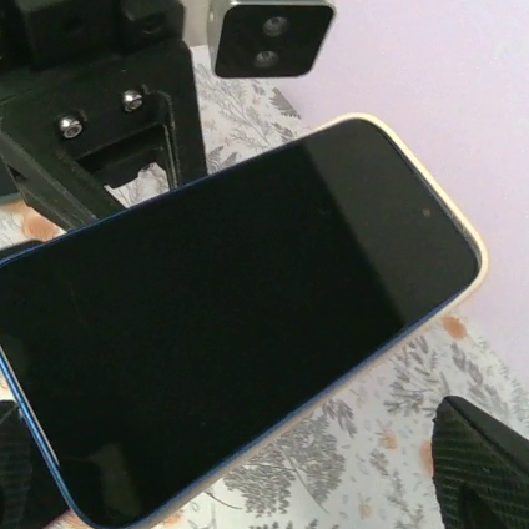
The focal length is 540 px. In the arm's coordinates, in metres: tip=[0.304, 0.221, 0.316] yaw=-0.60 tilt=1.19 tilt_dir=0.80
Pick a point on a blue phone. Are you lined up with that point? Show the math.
Blue phone: pixel (201, 312)
Where the gripper would land if lowered straight down: (173, 491)
Gap right in the picture ≈ 0.001 m
Gap up in the picture ≈ 0.042 m
Picture right, in the arm's axes = (cos(yaw), sin(yaw)) = (cos(-0.60), sin(-0.60)) = (0.825, -0.565)
Picture up, in the arm's axes = (-sin(yaw), cos(yaw)) = (0.565, 0.825)
Move = gap right · picture right + gap up · picture up = 0.001 · (0.825, -0.565) + 0.042 · (0.565, 0.825) = (0.025, 0.034) m
Goal = tip + move = (0.304, 0.221) + (0.025, 0.034) = (0.329, 0.255) m
Distance to move = √(0.025² + 0.034²) = 0.042 m
Lined up (within 0.02 m)? 0.042 ≥ 0.02, so no
